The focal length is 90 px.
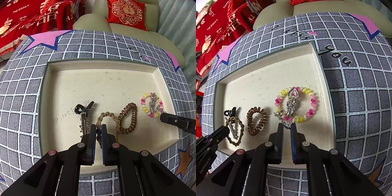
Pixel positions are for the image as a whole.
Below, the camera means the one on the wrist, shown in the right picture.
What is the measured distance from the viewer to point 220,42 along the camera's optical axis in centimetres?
60.9

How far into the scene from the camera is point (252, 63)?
7.21 inches

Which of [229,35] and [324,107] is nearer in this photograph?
[324,107]

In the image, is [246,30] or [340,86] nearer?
[340,86]

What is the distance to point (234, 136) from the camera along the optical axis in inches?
7.16

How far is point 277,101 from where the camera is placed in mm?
166

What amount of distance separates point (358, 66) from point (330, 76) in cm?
6.9

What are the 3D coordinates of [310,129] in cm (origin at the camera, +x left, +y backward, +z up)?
(-2.9, -14.8, -5.3)

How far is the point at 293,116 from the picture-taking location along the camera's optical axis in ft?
0.52

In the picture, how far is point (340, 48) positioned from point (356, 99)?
0.380 feet

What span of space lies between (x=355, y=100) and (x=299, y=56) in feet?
0.46

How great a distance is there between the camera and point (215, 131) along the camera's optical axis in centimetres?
12.8

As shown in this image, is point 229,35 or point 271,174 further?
point 229,35

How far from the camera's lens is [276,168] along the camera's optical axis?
116mm

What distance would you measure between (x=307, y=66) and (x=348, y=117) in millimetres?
120

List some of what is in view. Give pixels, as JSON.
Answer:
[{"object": "small silver chain", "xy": [282, 120]}, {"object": "bead bracelet", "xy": [313, 100]}]

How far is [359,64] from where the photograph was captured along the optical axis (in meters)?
0.15

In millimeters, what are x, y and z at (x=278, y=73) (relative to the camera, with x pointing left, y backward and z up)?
(32, -188, 51)
